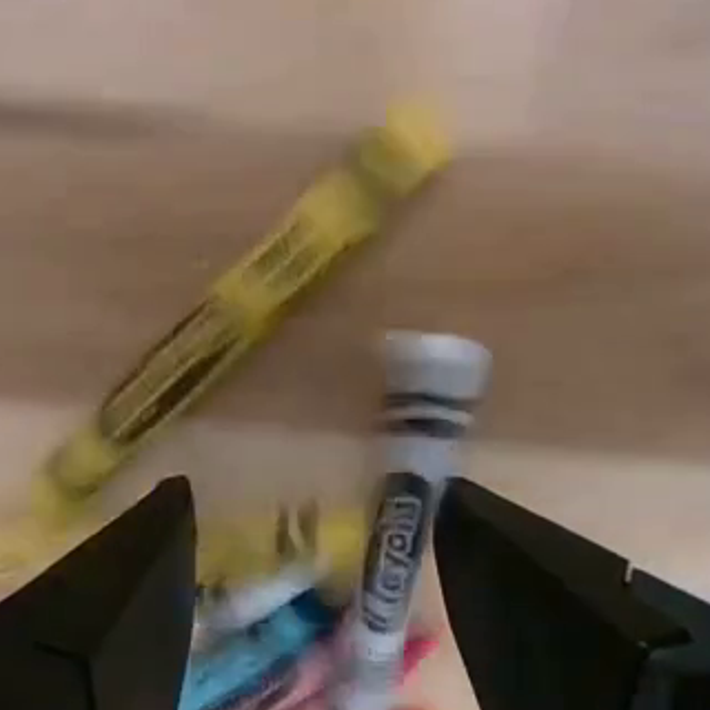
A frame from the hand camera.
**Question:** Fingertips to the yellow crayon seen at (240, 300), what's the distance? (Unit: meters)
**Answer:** ~0.036 meters

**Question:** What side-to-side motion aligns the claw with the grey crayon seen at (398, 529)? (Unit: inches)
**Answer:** Right: 0.5 inches

